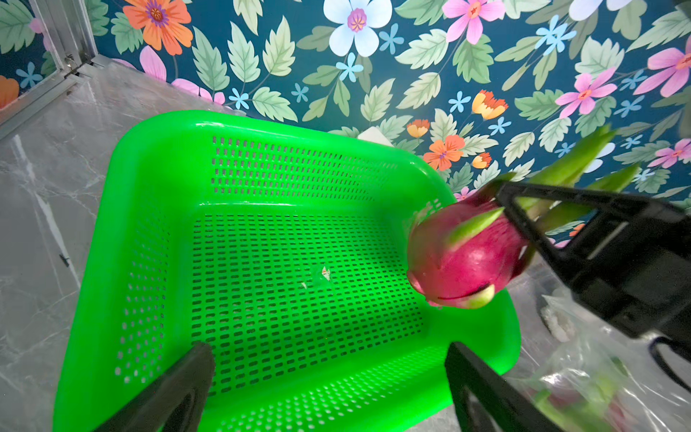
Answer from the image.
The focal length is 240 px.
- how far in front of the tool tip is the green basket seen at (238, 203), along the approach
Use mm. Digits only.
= 217
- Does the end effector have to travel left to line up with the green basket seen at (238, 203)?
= yep
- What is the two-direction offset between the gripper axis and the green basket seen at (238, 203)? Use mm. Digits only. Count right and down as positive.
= (-120, 34)
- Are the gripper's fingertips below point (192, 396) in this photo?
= nope
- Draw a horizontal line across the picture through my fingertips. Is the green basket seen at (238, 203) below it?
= nope
